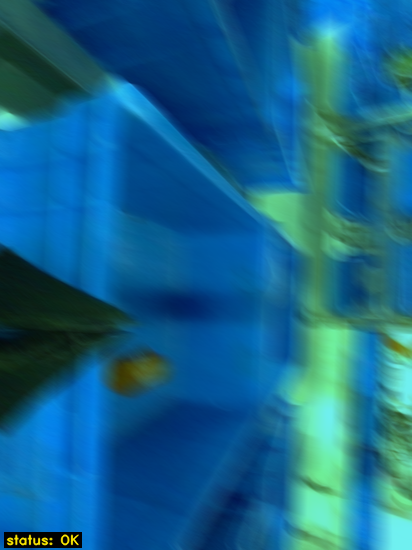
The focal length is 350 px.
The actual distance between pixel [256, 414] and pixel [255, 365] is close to 7.6 cm.
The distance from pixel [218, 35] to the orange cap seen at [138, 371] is 37.3 cm.
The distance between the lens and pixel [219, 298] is 57.8 cm.
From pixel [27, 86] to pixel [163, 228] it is 26.2 cm.
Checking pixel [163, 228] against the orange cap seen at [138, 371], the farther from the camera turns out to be pixel [163, 228].
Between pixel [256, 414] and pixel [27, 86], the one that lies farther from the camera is pixel [256, 414].
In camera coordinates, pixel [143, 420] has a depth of 49.4 cm.
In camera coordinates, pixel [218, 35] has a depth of 34.6 cm.
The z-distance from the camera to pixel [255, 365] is 55.7 cm.
